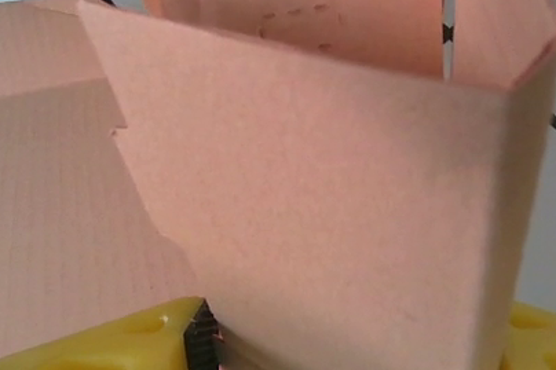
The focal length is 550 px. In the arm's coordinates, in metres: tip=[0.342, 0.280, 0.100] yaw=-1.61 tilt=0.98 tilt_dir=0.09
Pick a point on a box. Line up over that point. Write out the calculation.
Box: at (324, 161)
Going straight down, the gripper lands at: (335, 326)
Offset right in the picture ~ 0.008 m, after correcting for the viewing angle (in raw pixels, the point is left of the landing spot)
Offset up in the picture ~ 0.009 m
Picture right, in the arm's axes = (cos(yaw), sin(yaw)) = (cos(-1.61), sin(-1.61)) = (-0.039, -0.999)
Picture up, in the arm's axes = (-sin(yaw), cos(yaw)) = (0.999, -0.039)
Move = offset right * picture right + offset up * picture up = 0.008 * (-0.039, -0.999) + 0.009 * (0.999, -0.039) = (0.009, -0.008) m
New position = tip + move = (0.342, 0.280) + (0.009, -0.008) = (0.351, 0.272) m
Length of the move = sqrt(0.009**2 + (-0.008)**2) = 0.012 m
Lined up already (within 0.02 m)? 0.012 < 0.02, so yes
